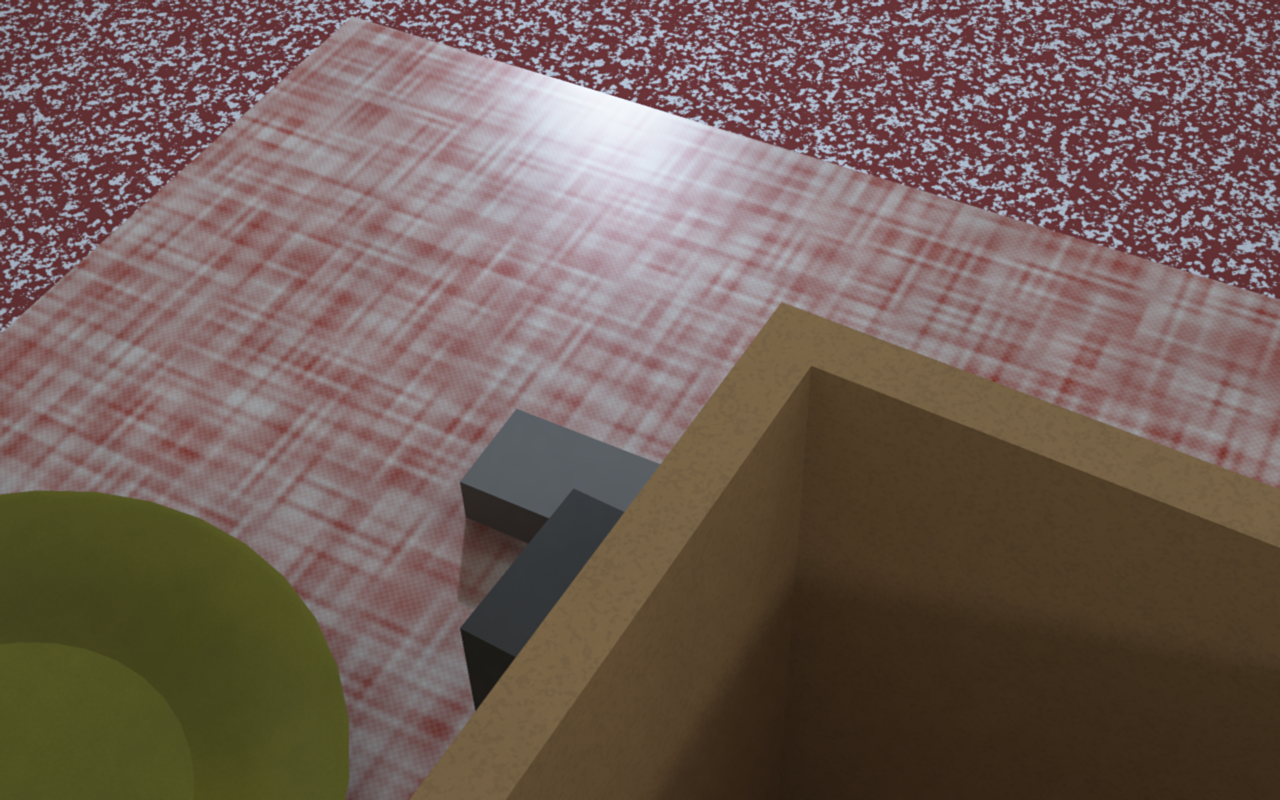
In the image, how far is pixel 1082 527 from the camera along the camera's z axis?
0.290 meters

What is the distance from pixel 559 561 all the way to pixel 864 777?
94 millimetres

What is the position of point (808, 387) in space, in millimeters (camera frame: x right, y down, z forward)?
(31, -2, 303)

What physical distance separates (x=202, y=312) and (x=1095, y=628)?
1.159ft

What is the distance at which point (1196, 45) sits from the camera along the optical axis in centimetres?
201.1

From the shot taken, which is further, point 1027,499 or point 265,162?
point 265,162

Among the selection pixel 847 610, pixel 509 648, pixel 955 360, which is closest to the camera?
pixel 847 610

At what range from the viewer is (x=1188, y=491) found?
277 millimetres

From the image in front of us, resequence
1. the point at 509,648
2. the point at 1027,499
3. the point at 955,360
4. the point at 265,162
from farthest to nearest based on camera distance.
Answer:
the point at 265,162, the point at 955,360, the point at 509,648, the point at 1027,499

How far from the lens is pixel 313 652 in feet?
1.443

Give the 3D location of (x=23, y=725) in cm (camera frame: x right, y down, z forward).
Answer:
(-16.9, 8.9, 44.4)

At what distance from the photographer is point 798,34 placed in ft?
6.718

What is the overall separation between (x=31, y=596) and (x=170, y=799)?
0.081m

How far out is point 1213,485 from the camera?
0.278 meters

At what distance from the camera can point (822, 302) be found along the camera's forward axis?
21.82 inches

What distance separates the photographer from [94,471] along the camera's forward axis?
51.1 centimetres

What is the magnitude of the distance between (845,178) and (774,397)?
319 millimetres

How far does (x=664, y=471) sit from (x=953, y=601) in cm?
7.7

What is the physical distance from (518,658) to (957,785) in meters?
0.151

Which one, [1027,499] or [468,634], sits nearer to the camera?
[1027,499]

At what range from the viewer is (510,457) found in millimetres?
488

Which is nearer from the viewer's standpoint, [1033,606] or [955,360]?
[1033,606]

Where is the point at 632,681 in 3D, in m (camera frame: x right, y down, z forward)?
(-0.001, 0.048, 0.274)
